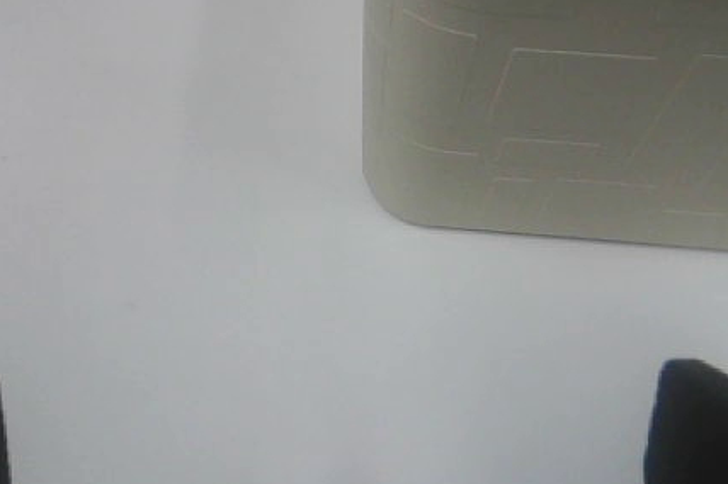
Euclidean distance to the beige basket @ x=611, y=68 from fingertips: 0.193 meters
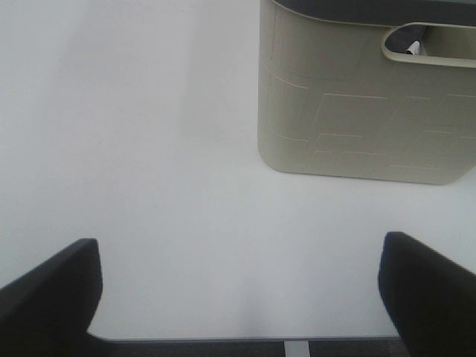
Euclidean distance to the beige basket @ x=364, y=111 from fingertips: 0.199 meters
